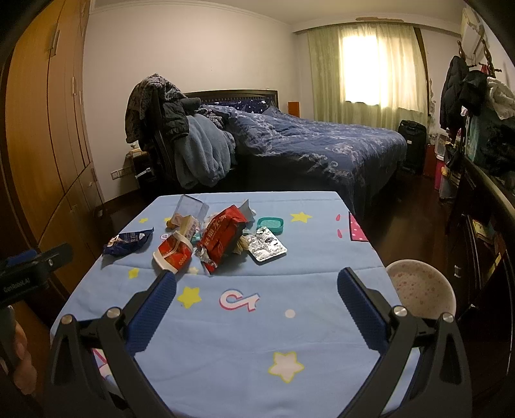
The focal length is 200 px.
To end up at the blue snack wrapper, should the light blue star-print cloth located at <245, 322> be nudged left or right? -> left
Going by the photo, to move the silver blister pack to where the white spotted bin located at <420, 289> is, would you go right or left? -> right
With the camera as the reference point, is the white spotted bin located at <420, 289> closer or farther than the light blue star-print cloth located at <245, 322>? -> farther
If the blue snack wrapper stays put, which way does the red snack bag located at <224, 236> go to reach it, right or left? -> left
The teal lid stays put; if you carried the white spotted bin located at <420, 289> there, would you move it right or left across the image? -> left
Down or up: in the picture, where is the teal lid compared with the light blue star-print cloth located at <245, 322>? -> up
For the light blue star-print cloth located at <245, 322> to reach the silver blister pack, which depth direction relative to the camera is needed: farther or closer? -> farther
